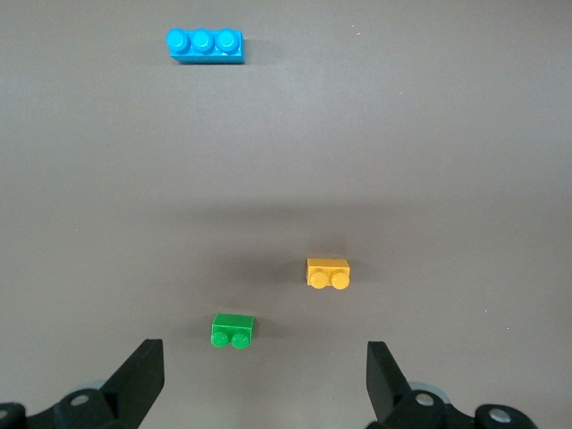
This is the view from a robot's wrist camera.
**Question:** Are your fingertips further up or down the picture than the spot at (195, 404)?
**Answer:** Up

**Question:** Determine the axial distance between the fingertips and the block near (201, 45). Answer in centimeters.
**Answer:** Approximately 30.2cm

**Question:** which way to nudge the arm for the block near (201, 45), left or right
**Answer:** Left

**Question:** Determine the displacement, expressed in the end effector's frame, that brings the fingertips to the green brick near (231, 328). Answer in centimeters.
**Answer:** Left by 8.1cm, then down by 14.2cm, then forward by 36.5cm

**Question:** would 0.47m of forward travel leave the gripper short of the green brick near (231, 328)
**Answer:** No

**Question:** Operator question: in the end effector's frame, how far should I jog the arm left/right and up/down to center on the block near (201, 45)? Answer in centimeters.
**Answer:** Left by 10.2cm, then up by 25.9cm

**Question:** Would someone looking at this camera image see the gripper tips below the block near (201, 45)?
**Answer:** Yes

